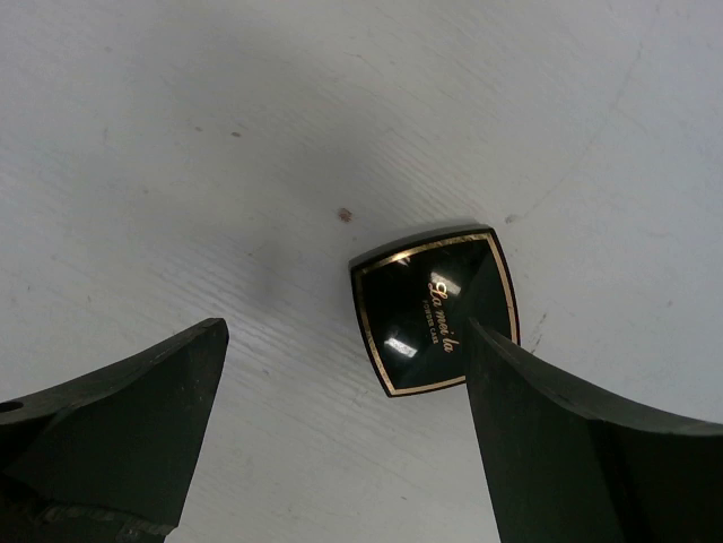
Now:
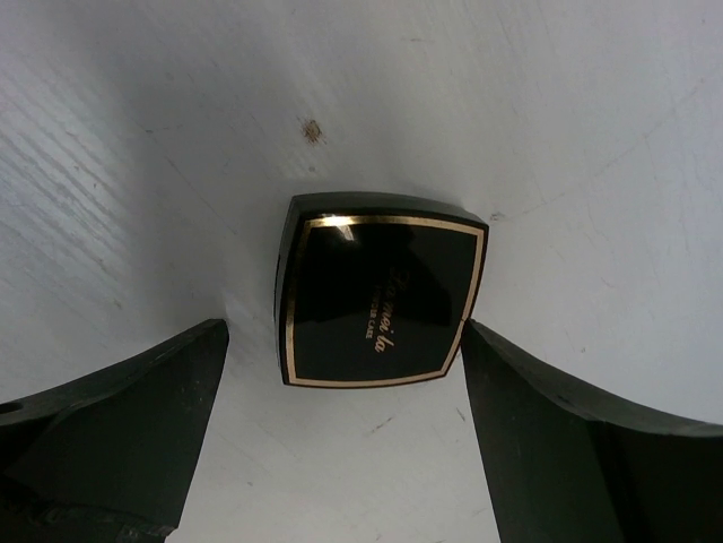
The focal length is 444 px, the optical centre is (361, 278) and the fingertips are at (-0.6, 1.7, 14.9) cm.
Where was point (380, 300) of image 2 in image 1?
[432, 311]
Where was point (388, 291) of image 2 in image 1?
[434, 302]
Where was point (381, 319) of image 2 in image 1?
[439, 325]
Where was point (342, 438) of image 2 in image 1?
[462, 441]
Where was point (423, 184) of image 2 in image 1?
[437, 219]
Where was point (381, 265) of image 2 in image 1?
[421, 284]
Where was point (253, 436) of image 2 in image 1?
[389, 452]
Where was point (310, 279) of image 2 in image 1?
[374, 311]
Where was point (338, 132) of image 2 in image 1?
[361, 208]
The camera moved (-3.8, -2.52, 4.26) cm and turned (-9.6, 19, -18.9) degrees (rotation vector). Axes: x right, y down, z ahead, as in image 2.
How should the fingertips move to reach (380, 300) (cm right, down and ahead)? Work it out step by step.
In image 1: (432, 311)
Lens distortion: small
With the camera's turn undone = (432, 311) rotated by (9.6, -19, 18.9) degrees = (283, 234)
Parallax in x = 283 - 380 = -97 px
Pixels from centre = 283 - 361 = -78 px
Depth = (focal length * move right - pixels from centre * move ahead) / parallax = (444 * (-3.8) - (-78) * 4.26) / (-97) = (-1687.2 - (-332.28)) / (-97) = -1354.92 / (-97) = 14.0 cm
Right of the camera = (x - centre x) * depth / focal length = (380 - 361) * 14.0 / 444 = 0.6 cm
Down from the camera = (y - centre y) * depth / focal length = (300 - 278) * 14.0 / 444 = 0.7 cm
Offset = (right, down, depth) - fingertips = (0.6, 0.7, 14.0) - (-0.6, 1.7, 14.9) = (1.2, -1.0, -0.9) cm
Between the fingers? maybe
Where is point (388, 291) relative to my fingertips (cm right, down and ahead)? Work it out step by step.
In image 1: (434, 302)
Lens distortion: small
With the camera's turn undone = (434, 302) rotated by (9.6, -19, 18.9) degrees = (288, 226)
Parallax in x = 288 - 388 = -100 px
Pixels from centre = 288 - 361 = -73 px
Depth = (focal length * move right - pixels from centre * move ahead) / parallax = (444 * (-3.8) - (-73) * 4.26) / (-100) = (-1687.2 - (-310.98)) / (-100) = -1376.22 / (-100) = 13.8 cm
Right of the camera = (x - centre x) * depth / focal length = (388 - 361) * 13.8 / 444 = 0.8 cm
Down from the camera = (y - centre y) * depth / focal length = (291 - 278) * 13.8 / 444 = 0.4 cm
Offset = (right, down, depth) - fingertips = (0.8, 0.4, 13.8) - (-0.6, 1.7, 14.9) = (1.4, -1.3, -1.1) cm
Between the fingers? maybe
